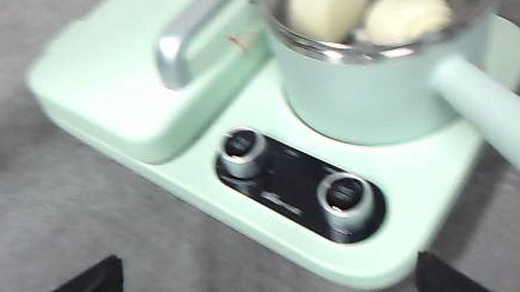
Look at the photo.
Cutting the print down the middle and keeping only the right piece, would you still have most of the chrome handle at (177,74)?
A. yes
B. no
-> B
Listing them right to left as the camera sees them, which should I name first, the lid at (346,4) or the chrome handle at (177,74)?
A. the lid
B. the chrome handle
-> A
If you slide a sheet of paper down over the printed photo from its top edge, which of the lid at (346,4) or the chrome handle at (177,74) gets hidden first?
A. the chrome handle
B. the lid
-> B
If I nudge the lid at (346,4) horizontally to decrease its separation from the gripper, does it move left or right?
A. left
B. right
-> A
